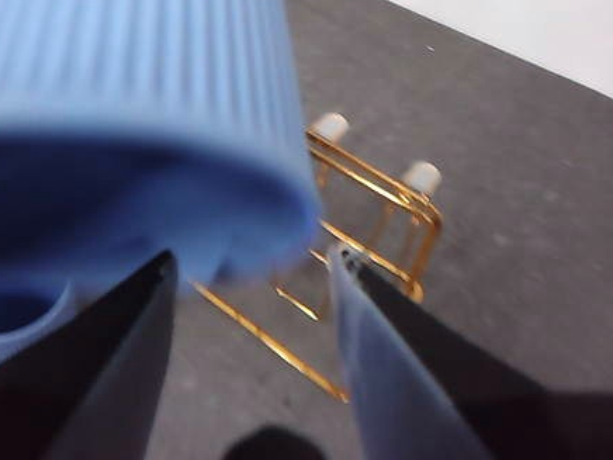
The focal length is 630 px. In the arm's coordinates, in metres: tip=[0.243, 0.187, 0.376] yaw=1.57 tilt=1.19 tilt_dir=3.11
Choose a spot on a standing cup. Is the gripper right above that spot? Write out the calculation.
Standing cup: at (3, 307)
Where the gripper would land: (265, 266)
Gap right in the image: about -0.162 m
Gap up in the image: about 0.179 m, after correcting for the viewing angle (in raw pixels, the point is below the landing spot)
Image right, in the arm's axes = (cos(yaw), sin(yaw)) = (cos(1.57), sin(1.57)) = (0.001, 1.000)
Image up, in the arm's axes = (-sin(yaw), cos(yaw)) = (-1.000, 0.001)
Move = gap right * image right + gap up * image up = -0.162 * (0.001, 1.000) + 0.179 * (-1.000, 0.001) = (-0.179, -0.162) m
New position = tip + move = (0.243, 0.187) + (-0.179, -0.162) = (0.064, 0.025) m
Length of the move = sqrt((-0.179)^2 + (-0.162)^2) = 0.241 m
Lined up (within 0.02 m)? 0.241 >= 0.02, so no
